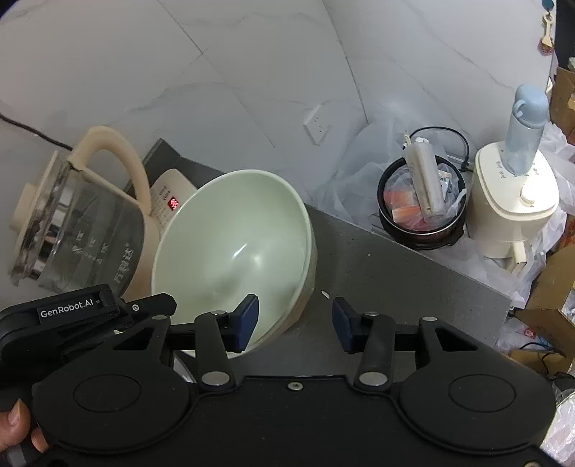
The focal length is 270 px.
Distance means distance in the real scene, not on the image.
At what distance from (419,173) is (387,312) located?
1.566 ft

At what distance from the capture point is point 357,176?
74.9 cm

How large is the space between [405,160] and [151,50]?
604mm

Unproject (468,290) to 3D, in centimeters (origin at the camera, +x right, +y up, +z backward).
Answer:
(13.2, -3.9, -16.9)

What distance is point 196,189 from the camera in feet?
1.024

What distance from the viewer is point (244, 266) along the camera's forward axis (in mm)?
248

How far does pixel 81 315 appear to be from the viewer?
106 mm

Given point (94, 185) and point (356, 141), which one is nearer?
point (94, 185)

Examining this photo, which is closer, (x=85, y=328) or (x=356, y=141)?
(x=85, y=328)

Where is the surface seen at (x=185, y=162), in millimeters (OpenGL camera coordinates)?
(-181, 127, -396)

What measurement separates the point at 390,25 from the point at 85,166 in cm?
70.3

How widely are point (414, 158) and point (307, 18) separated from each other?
448 millimetres

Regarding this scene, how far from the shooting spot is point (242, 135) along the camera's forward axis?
20.66 inches

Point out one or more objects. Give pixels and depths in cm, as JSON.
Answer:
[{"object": "counter", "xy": [395, 266], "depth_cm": 20.3}]

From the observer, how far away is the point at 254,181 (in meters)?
0.205

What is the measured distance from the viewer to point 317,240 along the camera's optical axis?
0.242m

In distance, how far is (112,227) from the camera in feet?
0.780

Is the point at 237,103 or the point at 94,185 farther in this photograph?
the point at 237,103
